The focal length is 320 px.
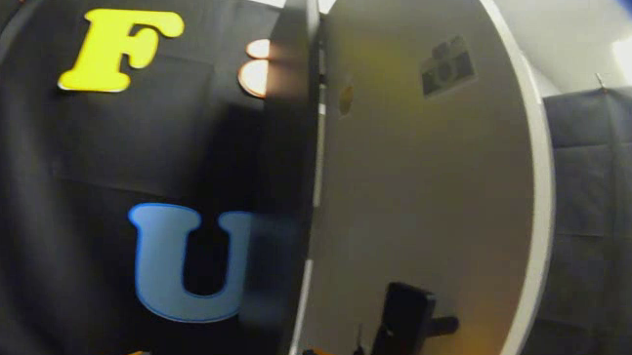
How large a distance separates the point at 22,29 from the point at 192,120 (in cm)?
64.2

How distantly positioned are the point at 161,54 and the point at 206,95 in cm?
17.6

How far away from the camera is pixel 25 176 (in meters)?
0.473

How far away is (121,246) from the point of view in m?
0.547

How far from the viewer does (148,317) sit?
543mm

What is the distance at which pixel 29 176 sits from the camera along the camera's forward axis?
1.566ft

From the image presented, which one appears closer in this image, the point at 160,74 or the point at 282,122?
the point at 282,122

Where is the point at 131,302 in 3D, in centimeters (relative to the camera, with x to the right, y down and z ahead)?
(-38.5, 31.0, 53.4)

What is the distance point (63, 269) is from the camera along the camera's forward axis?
48.2cm

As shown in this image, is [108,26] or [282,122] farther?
[108,26]

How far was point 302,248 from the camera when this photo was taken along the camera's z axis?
0.324 meters

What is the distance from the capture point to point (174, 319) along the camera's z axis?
1.828 feet

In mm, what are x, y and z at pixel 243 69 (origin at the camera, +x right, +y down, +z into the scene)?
(-145, -274, 642)

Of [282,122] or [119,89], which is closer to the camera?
[282,122]

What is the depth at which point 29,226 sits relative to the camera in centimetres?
46.2

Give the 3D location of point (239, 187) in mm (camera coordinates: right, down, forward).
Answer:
(-159, 24, 640)

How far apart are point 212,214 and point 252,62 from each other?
39.3 cm

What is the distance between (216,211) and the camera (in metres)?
0.623

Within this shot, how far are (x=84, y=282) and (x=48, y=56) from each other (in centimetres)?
67.0

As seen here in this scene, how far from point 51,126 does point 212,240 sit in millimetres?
494

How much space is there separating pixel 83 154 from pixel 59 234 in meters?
0.214
